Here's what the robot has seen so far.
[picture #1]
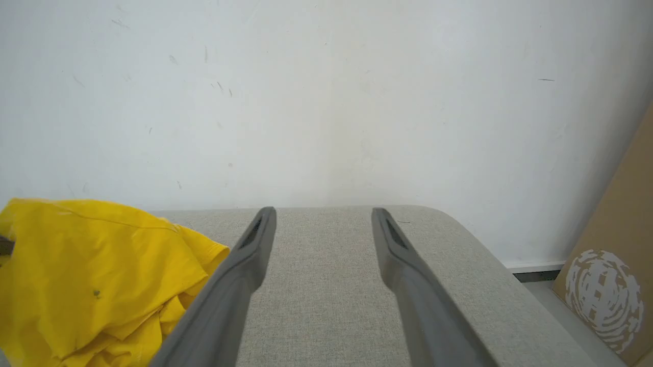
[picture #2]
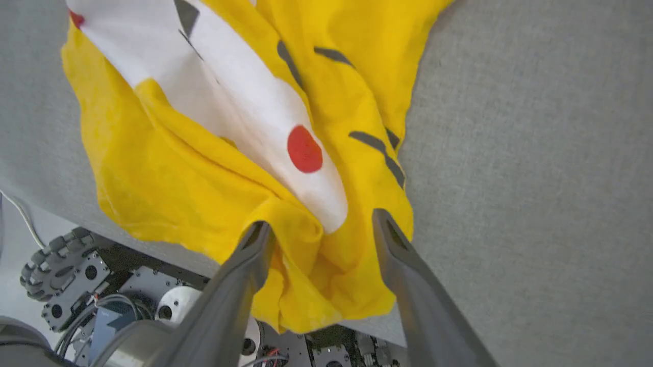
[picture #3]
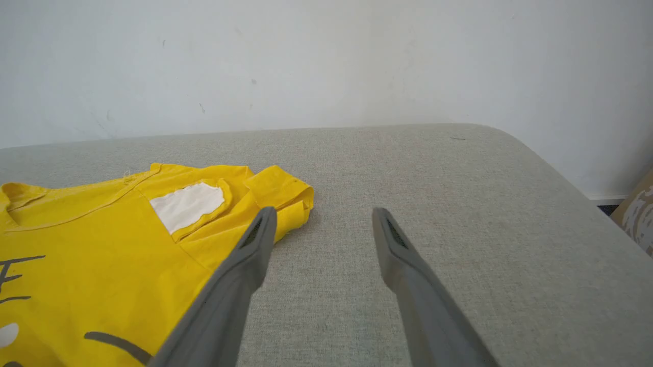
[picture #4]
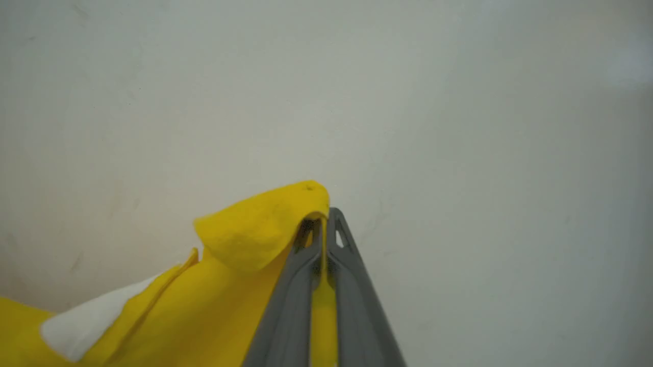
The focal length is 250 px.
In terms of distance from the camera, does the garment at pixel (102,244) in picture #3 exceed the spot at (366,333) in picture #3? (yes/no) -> Yes
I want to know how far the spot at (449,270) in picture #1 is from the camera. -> 12.6 in
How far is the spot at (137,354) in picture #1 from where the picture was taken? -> 7.4 in
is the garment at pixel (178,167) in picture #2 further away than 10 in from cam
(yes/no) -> No
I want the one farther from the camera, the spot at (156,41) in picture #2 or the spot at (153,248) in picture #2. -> The spot at (153,248) in picture #2
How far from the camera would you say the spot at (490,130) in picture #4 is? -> 9.8 in
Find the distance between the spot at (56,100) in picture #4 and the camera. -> 7.9 in
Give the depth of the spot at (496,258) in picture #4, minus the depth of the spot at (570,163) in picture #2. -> 5.3 in
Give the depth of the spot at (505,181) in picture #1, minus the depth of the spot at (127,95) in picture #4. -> 15.3 in
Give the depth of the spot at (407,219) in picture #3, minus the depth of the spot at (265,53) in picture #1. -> -9.5 in
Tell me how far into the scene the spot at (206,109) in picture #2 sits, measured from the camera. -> 5.3 in
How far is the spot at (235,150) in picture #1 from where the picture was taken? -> 21.6 in
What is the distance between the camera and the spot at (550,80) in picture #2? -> 5.4 in
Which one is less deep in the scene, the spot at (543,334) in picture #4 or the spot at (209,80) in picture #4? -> The spot at (209,80) in picture #4
